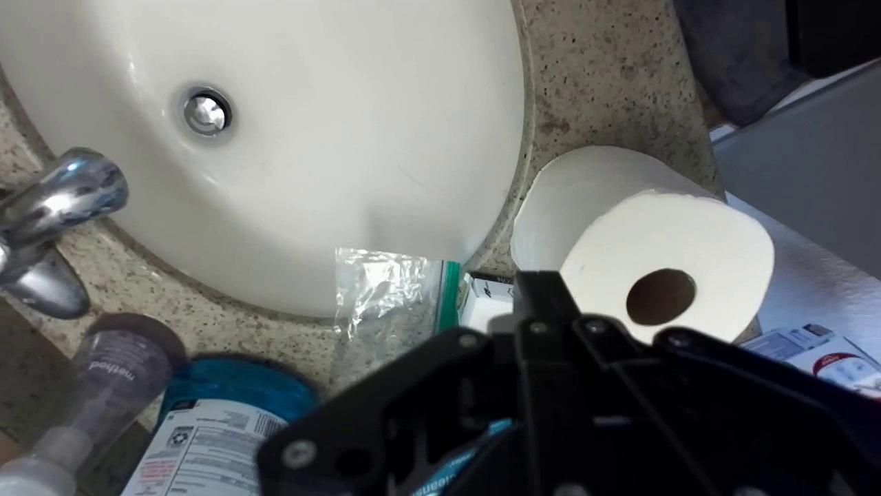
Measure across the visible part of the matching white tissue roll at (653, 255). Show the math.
Actual size ≈ 16.9 cm
Opposite edges: (534, 183), (753, 317)
Size in pixels = √((753 - 534)² + (317 - 183)²) = 257 px
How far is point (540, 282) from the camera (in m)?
0.156
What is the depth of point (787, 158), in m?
1.209
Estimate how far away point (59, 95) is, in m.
0.382
